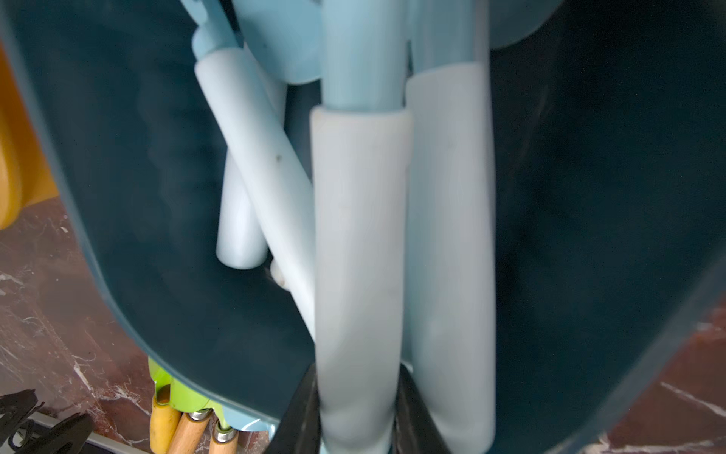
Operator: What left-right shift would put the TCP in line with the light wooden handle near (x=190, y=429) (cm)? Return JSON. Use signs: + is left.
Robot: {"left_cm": 14.6}
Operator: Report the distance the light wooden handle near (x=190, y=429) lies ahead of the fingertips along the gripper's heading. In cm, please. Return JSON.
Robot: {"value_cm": 6.2}
